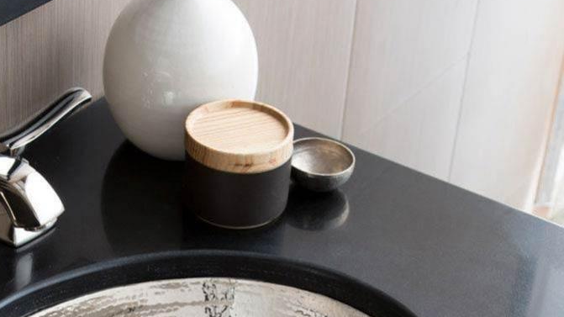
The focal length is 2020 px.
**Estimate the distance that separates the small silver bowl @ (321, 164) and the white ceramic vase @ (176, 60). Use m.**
0.17

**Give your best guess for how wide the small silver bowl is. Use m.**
0.05

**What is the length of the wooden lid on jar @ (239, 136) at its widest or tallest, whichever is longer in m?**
0.09

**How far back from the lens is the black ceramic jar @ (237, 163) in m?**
1.68

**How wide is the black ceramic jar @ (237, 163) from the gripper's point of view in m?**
0.09

